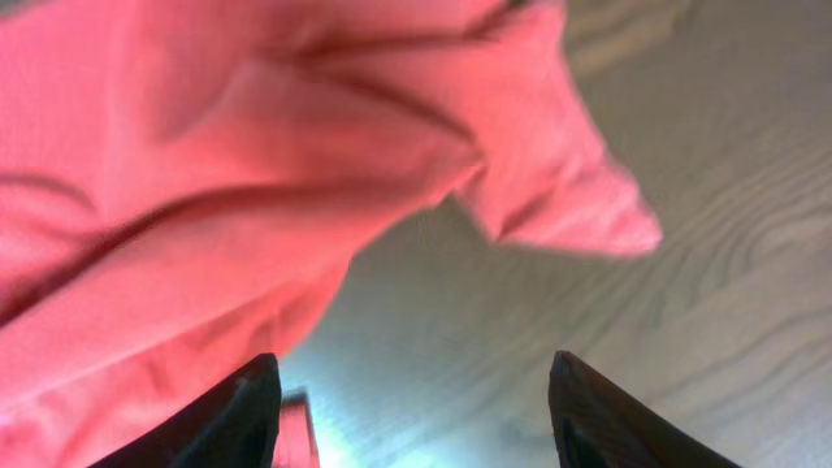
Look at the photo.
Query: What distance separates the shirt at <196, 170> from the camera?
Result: 23.0 cm
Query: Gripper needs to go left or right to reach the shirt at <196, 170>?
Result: left
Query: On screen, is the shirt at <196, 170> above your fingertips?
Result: yes
